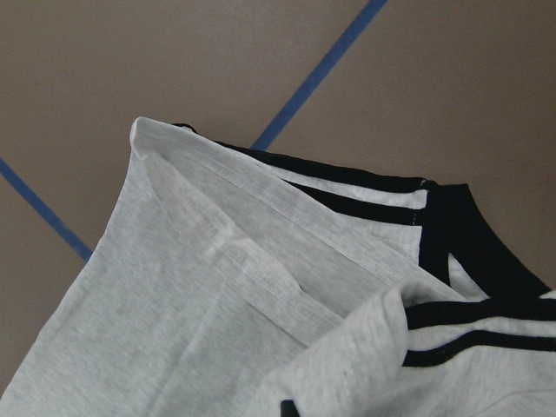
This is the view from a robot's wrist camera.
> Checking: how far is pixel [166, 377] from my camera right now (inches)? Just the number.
11.2
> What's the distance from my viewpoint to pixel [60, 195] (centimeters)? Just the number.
32.2
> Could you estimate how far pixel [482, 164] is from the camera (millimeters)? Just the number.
253
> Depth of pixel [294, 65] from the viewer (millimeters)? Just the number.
279
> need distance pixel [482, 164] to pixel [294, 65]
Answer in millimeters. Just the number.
140
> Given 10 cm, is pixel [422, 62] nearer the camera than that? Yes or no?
no
